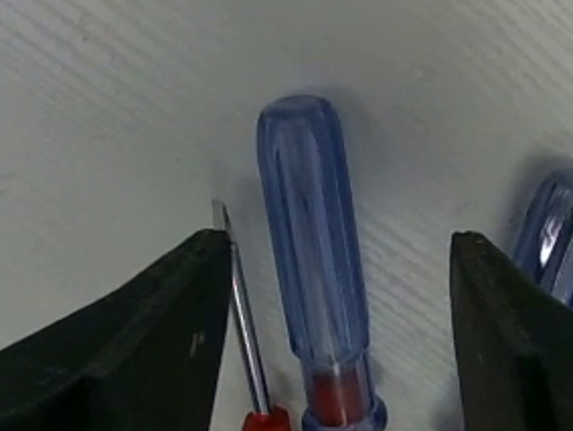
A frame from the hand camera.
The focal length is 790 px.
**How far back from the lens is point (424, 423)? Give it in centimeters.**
About 20.3cm.

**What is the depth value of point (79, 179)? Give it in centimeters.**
About 18.7cm.

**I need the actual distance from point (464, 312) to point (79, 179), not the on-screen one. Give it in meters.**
About 0.101m.

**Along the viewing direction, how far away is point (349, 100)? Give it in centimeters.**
About 17.5cm.

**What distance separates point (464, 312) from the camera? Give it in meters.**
About 0.123m.

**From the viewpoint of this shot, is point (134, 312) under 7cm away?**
No.

